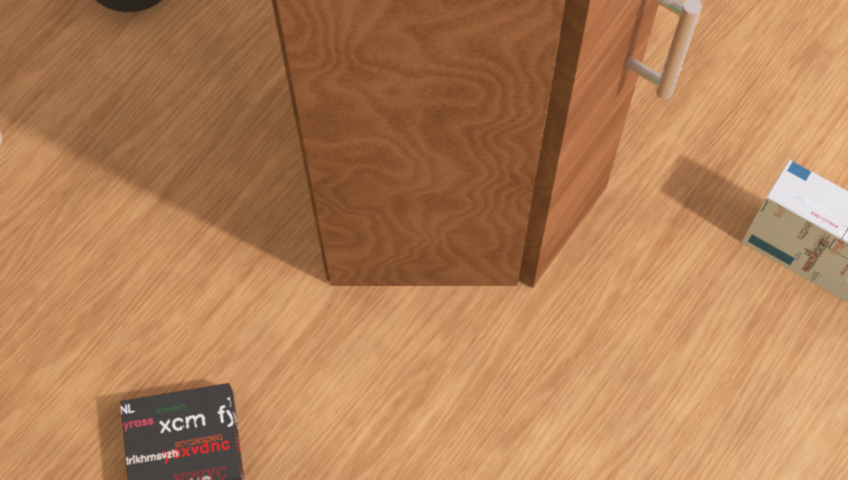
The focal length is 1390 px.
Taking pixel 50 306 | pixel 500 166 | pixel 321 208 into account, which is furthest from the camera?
pixel 50 306

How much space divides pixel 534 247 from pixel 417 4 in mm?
356

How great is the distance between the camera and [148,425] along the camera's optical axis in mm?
1064

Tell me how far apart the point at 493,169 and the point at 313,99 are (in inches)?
5.89

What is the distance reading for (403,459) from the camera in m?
1.081

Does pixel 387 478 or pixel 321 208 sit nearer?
pixel 321 208

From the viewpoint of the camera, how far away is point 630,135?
1.185 meters

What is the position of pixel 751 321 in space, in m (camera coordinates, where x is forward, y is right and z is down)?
(1.122, 0.264, 0.066)

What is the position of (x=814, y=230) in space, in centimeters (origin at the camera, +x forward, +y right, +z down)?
(106.2, 29.8, -0.7)

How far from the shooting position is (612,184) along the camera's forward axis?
1.168m

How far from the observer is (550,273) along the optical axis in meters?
1.138

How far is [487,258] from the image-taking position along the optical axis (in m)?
1.077

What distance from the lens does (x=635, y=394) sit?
1.099m

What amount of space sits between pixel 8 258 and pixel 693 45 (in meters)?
0.611

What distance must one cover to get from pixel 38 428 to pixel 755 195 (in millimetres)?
612

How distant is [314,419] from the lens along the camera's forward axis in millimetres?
1093

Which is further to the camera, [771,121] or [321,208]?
[771,121]

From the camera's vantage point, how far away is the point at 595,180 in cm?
108.9

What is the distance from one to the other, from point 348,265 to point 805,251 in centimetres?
36.0

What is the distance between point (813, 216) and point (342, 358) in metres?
0.381

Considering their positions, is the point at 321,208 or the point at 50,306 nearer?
the point at 321,208

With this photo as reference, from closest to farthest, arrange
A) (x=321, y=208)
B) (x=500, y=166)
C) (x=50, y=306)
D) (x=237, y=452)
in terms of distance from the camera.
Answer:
1. (x=500, y=166)
2. (x=321, y=208)
3. (x=237, y=452)
4. (x=50, y=306)

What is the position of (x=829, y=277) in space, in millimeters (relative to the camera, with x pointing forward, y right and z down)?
(1110, 323, 30)
